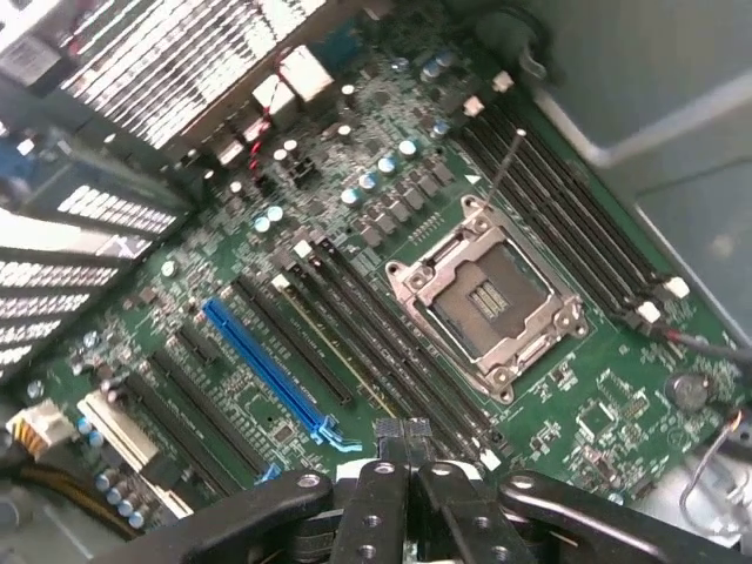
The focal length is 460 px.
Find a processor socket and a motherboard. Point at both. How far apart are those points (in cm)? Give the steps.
Processor socket: at (484, 294), depth: about 26.0 cm
Motherboard: at (390, 281), depth: about 26.0 cm
Gap in the image plane: about 5.3 cm
Depth gap = 26.0 - 26.0 = 0.0 cm
Total distance = sqrt(gap in the image plane^2 + depth gap^2) = sqrt(5.3^2 + 0.0^2) = 5.3 cm
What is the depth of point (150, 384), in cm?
26.1
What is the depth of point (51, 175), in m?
0.150
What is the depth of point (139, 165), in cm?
20.9
